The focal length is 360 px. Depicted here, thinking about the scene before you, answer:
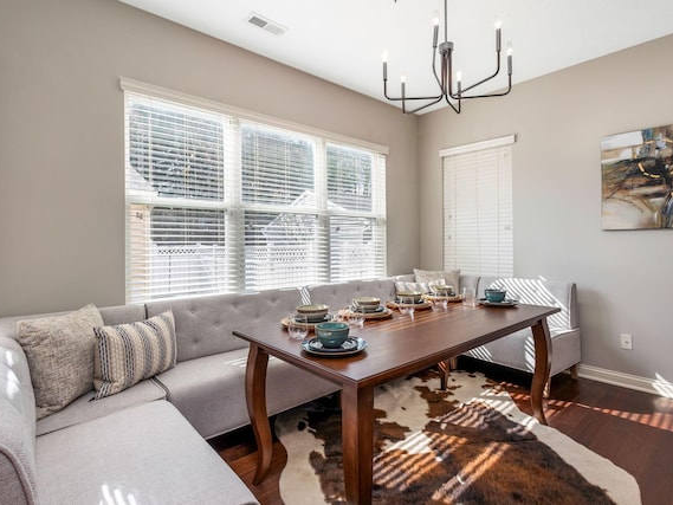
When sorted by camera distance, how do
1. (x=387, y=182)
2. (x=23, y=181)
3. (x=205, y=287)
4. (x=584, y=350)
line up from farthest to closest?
(x=387, y=182) → (x=584, y=350) → (x=205, y=287) → (x=23, y=181)

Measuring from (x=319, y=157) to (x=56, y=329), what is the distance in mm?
2502

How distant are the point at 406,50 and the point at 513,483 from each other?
312 cm

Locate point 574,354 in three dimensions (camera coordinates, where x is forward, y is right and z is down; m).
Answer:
(3.16, 2.06, 0.88)

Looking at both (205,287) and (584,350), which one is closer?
(205,287)

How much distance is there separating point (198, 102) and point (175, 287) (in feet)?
4.59

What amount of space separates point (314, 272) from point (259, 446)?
1872 millimetres

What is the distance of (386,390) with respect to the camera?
2.94 m

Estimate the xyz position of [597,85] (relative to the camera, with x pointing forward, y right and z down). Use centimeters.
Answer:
(321, 230, -147)

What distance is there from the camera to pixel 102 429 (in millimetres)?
1454

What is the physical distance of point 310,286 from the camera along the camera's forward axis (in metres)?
3.14

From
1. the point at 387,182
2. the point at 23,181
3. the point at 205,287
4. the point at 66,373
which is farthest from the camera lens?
the point at 387,182

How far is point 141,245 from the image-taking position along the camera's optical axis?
2.51 m

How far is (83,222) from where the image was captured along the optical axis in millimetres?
2291

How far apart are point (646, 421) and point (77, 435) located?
130 inches

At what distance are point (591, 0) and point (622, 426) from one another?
2.83 meters

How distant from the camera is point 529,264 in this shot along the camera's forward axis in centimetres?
364

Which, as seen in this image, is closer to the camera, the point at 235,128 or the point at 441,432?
the point at 441,432

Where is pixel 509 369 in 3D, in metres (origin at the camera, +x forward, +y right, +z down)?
(3.46, 1.64, 1.11)

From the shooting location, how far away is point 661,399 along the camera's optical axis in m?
2.83

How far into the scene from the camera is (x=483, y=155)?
3996 millimetres

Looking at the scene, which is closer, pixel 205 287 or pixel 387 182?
pixel 205 287

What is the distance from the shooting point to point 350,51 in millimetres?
3067
